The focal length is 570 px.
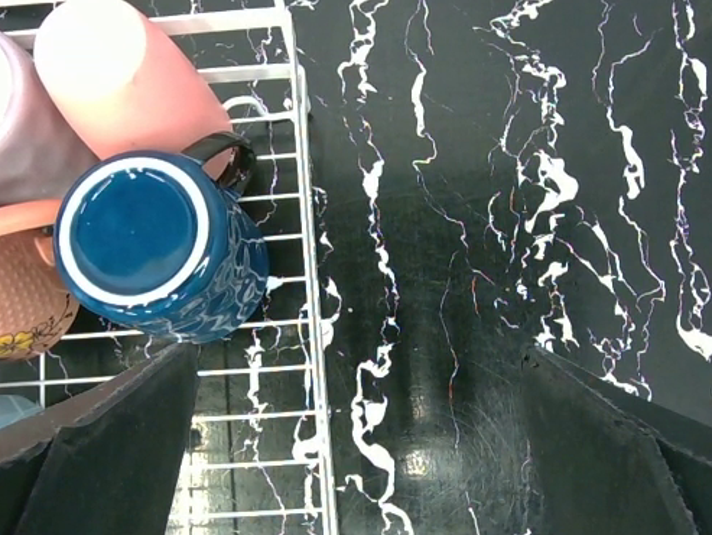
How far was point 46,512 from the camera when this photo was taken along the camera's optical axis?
0.079m

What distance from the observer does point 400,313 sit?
374mm

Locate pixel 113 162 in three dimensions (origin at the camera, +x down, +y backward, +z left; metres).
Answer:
(-0.048, -0.264, 0.113)

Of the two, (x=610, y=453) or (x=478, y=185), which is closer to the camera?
(x=610, y=453)

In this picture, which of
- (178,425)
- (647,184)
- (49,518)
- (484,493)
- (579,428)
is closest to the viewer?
(49,518)

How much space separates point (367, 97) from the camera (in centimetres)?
40.7

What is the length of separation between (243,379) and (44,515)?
0.295 m

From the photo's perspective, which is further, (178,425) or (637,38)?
(637,38)

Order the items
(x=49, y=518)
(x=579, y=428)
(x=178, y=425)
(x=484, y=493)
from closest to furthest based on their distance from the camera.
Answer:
1. (x=49, y=518)
2. (x=579, y=428)
3. (x=178, y=425)
4. (x=484, y=493)

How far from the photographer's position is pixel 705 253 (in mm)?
371

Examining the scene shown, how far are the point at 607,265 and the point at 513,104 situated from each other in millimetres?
129

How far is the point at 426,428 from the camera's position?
1.174 feet

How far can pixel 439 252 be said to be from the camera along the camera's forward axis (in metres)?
0.381

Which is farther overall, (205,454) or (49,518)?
(205,454)

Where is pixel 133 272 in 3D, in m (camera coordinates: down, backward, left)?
(0.002, -0.255, 0.100)

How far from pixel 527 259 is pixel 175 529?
288 millimetres

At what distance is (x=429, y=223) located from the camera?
0.385 metres

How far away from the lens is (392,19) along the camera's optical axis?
1.372ft

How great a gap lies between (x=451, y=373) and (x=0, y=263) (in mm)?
261

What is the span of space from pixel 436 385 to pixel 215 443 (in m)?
0.148

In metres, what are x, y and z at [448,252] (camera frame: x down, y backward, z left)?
(-0.010, -0.380, -0.062)

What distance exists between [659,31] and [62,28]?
1.263 ft

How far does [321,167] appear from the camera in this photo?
397 millimetres
